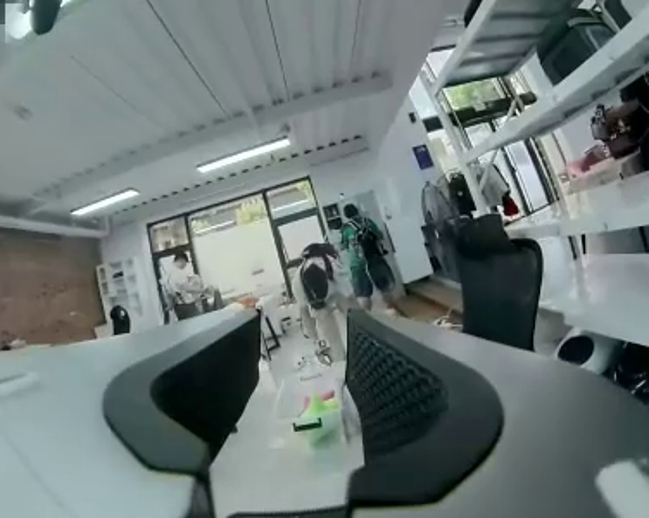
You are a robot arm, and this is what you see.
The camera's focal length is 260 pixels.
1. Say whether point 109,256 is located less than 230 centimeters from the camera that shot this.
no
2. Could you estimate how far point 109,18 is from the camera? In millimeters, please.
Approximately 805 millimeters.
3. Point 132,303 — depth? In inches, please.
Depth: 162.1 inches.
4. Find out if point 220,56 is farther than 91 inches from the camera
no
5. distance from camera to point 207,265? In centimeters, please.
Around 443.6 centimeters.
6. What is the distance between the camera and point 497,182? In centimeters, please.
407.5 centimeters or so.
